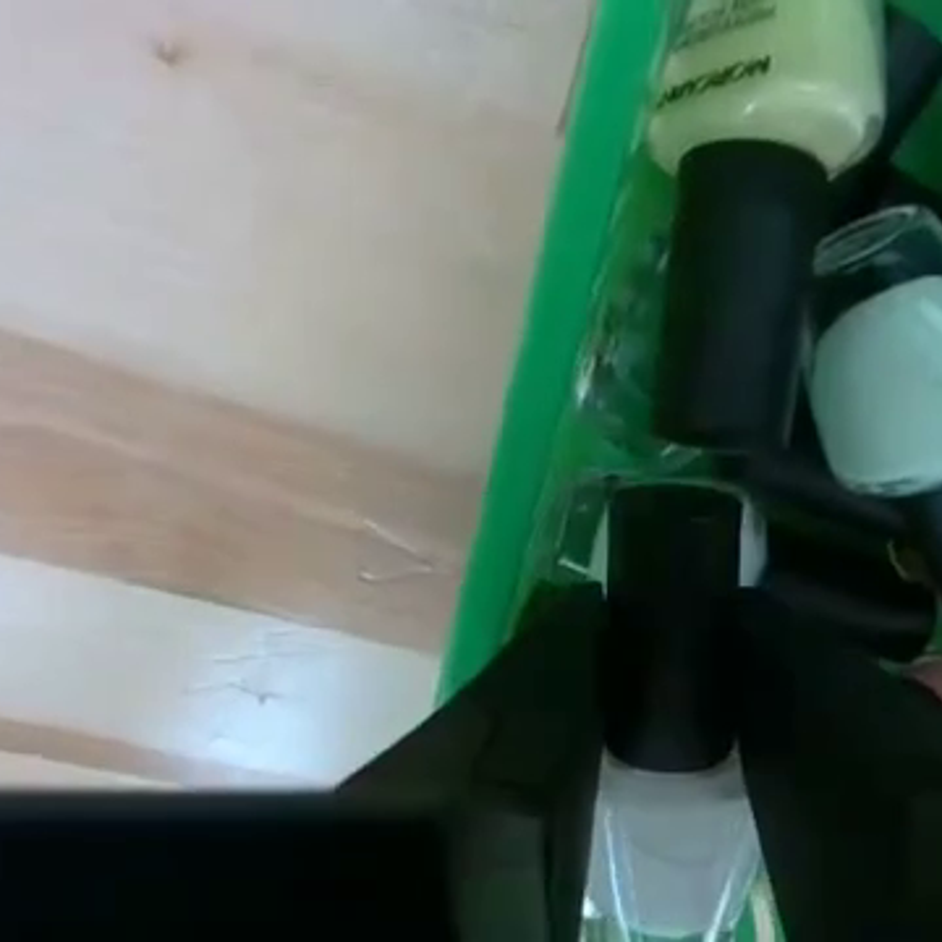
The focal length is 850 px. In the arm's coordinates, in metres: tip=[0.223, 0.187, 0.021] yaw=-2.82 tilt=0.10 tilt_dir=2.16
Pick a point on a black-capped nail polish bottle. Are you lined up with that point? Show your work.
Black-capped nail polish bottle: pixel (671, 616)
Going straight down, the gripper lands at: (671, 618)
Error right in the image: about -0.002 m
Error up in the image: about 0.010 m
Image right, in the arm's axes = (cos(yaw), sin(yaw)) = (cos(-2.82), sin(-2.82)) = (-0.949, -0.316)
Image up, in the arm's axes = (-sin(yaw), cos(yaw)) = (0.316, -0.949)
Move = error right * image right + error up * image up = -0.002 * (-0.949, -0.316) + 0.010 * (0.316, -0.949) = (0.005, -0.009) m
New position = tip + move = (0.223, 0.187) + (0.005, -0.009) = (0.228, 0.178) m
Length of the move = sqrt(0.005^2 + (-0.009)^2) = 0.010 m
Lined up (within 0.02 m)? 0.010 < 0.02, so yes
